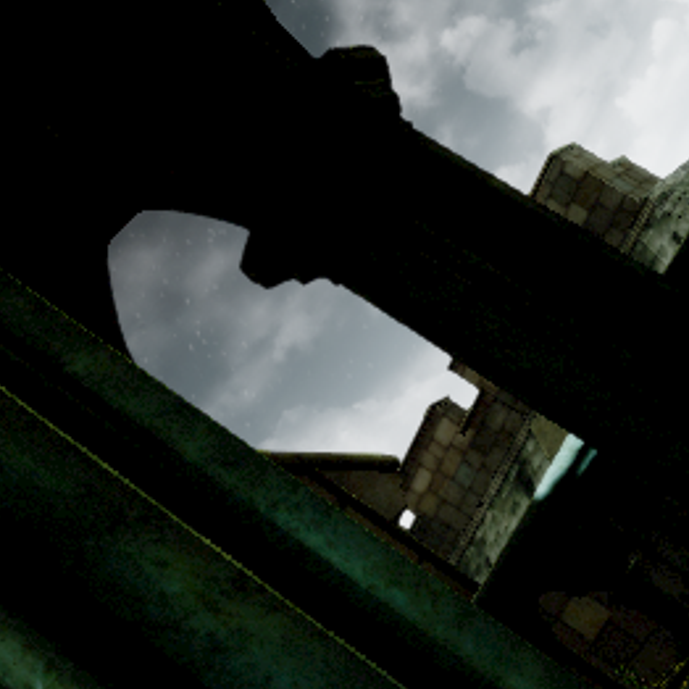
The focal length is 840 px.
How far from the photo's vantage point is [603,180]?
13983 millimetres

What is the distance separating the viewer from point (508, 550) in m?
5.26

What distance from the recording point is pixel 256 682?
60.7 inches

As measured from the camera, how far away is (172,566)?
1.65 metres

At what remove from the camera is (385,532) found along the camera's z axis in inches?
252

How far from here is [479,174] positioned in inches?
164

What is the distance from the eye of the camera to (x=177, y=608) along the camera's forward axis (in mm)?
1605

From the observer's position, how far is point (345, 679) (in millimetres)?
1556

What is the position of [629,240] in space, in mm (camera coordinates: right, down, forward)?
(5012, -1797, 13865)

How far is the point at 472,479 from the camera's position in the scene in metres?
17.7

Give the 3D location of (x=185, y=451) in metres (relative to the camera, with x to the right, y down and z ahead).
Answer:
(-0.34, 0.24, 2.09)
